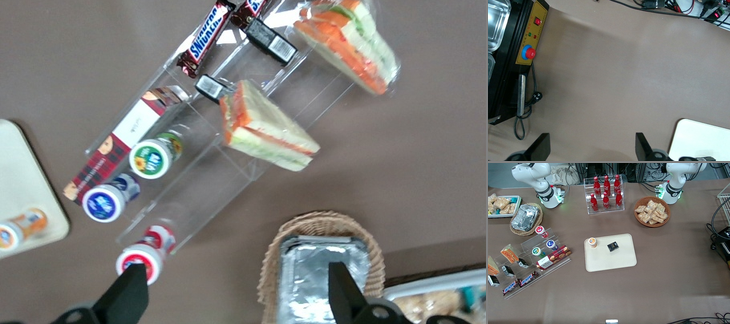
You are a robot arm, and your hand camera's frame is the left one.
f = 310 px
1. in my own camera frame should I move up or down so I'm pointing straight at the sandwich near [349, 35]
Up.
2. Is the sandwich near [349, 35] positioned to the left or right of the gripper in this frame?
Right.
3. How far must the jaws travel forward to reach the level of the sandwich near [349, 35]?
0.183 meters.
